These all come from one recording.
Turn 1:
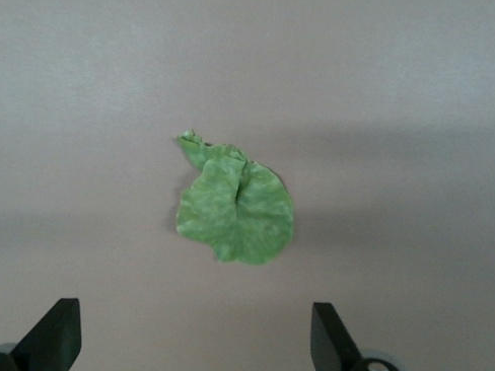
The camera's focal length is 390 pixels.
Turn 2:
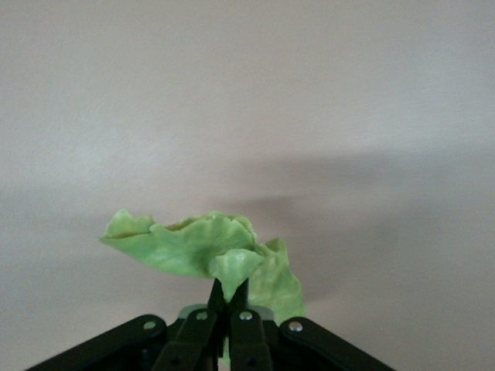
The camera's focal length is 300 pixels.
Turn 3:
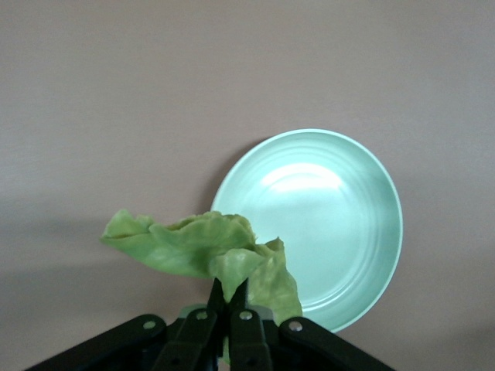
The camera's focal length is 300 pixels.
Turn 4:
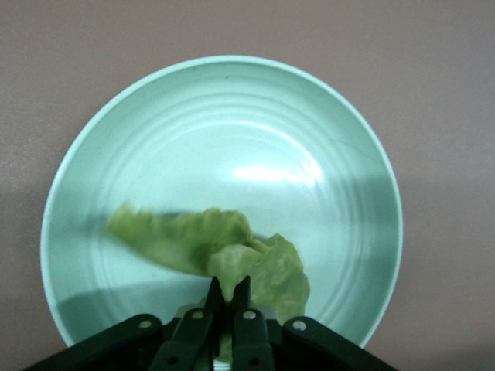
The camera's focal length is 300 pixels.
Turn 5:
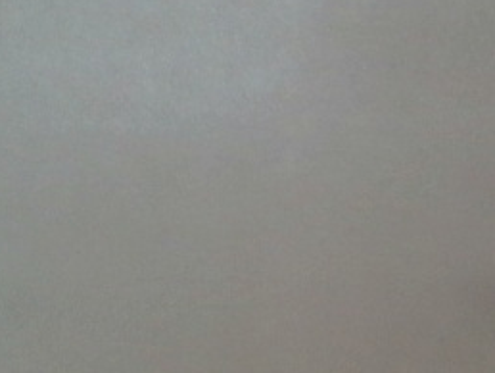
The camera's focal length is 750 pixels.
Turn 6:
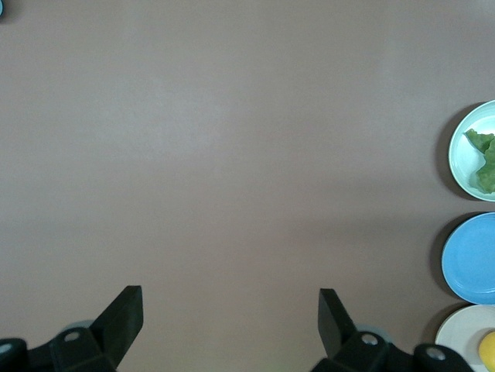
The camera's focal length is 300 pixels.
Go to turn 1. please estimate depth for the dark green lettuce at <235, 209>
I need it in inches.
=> ~14.7 in.
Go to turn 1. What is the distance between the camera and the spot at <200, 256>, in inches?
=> ~15.3 in.
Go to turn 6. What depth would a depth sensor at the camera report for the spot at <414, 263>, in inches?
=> ~25.0 in.
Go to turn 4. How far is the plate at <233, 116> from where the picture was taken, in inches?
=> ~6.8 in.
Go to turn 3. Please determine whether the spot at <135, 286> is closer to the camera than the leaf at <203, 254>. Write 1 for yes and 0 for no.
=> 0
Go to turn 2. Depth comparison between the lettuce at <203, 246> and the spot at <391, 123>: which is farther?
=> The spot at <391, 123>.
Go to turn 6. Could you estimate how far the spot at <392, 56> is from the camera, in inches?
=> ~22.9 in.
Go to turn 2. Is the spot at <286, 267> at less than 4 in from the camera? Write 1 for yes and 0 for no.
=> 0
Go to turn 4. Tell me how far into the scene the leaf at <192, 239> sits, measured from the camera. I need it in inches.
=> ~5.9 in.
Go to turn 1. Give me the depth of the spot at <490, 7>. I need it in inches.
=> ~14.2 in.
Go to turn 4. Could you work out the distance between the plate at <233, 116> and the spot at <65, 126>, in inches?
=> ~3.5 in.
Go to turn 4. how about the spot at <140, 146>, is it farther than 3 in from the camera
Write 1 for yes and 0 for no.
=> 1
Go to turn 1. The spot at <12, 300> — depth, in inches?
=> ~15.1 in.
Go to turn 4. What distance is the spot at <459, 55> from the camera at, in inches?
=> ~8.9 in.
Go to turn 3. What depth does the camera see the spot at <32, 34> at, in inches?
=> ~9.5 in.
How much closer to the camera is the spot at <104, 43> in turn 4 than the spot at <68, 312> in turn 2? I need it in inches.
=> 3.3 in.
